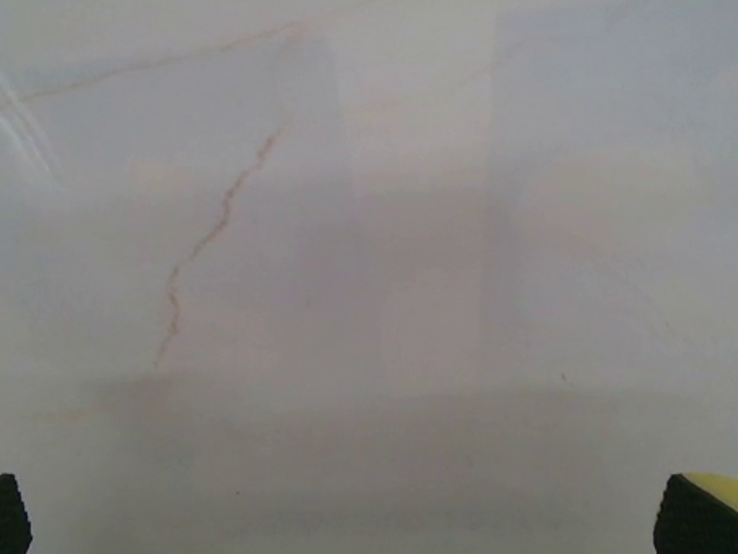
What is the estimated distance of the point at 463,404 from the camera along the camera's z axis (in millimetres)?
158

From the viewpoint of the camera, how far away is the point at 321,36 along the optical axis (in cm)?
25.6

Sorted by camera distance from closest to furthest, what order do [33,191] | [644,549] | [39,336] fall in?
[644,549], [39,336], [33,191]

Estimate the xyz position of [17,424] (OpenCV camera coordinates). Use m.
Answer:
(-0.095, 0.040, 0.167)

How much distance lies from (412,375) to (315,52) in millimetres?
146

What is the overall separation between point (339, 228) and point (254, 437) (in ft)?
0.23

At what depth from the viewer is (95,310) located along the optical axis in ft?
0.61

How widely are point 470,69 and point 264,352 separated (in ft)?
0.43

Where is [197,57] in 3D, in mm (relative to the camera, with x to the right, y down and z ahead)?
(-70, -90, 258)

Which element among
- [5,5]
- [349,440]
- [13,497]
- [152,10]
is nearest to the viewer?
[13,497]

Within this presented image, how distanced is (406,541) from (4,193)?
18.5cm

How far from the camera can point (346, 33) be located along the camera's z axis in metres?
0.26

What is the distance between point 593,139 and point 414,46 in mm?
80

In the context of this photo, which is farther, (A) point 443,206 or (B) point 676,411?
(A) point 443,206

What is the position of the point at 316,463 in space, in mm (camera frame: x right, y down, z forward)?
(-13, 44, 153)

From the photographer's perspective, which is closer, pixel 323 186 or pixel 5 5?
pixel 323 186

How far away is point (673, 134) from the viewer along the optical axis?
20.3 cm

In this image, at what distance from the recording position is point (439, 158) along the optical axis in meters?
0.21

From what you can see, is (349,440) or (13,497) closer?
(13,497)

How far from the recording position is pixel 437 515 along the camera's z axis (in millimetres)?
143

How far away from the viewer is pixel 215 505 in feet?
0.49

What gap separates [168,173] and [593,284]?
0.465ft

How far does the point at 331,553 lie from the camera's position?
14.1cm
